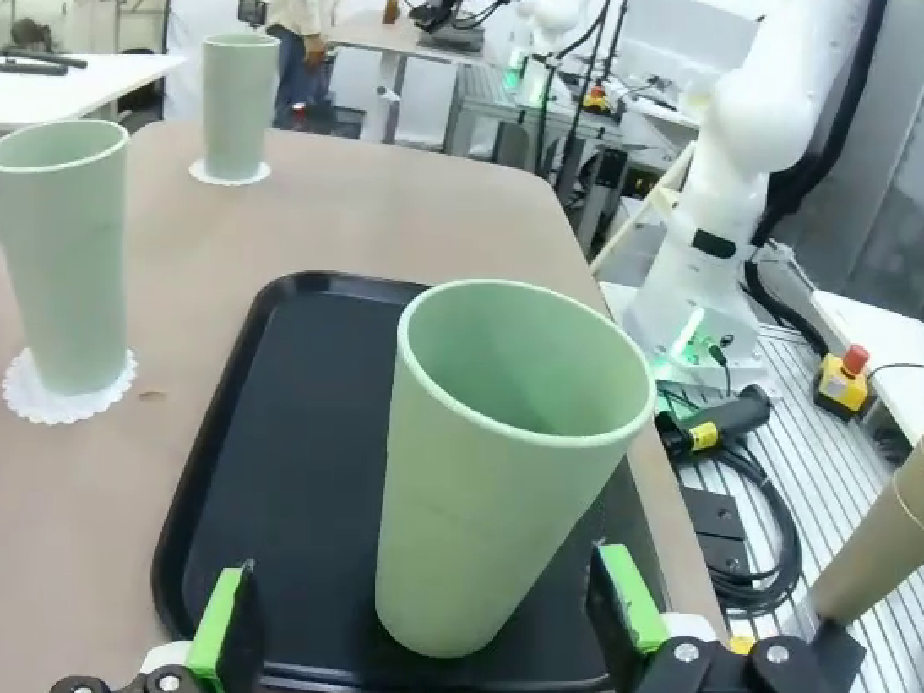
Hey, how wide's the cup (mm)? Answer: Around 71 millimeters.
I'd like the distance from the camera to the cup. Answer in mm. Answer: Around 164 millimeters.
